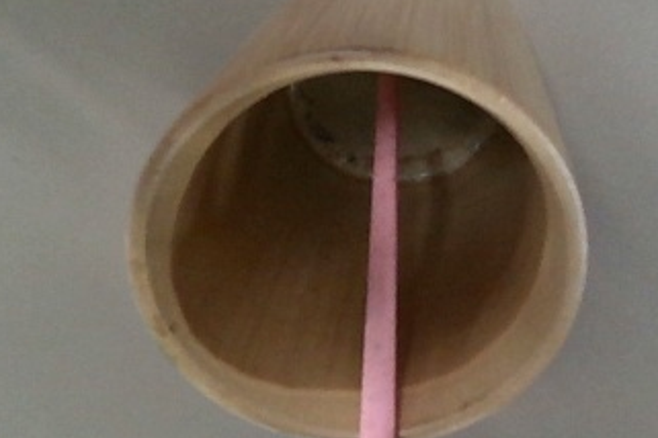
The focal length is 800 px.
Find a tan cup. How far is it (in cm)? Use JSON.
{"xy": [249, 238], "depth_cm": 18.8}
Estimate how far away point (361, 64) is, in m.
0.119
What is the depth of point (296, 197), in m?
0.218
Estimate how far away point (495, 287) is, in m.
0.181
